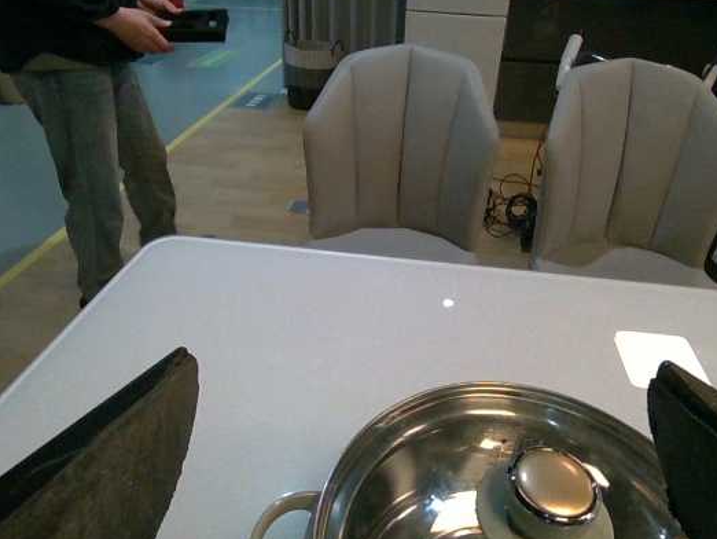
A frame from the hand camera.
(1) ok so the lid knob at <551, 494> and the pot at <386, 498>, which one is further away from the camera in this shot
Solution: My answer is the pot.
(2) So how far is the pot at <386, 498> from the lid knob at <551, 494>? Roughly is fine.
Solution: Around 13 cm, point to point.
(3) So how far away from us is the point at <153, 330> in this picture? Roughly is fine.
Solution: Around 68 cm.
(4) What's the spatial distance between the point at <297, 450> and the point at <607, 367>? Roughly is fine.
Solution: That's roughly 36 cm.
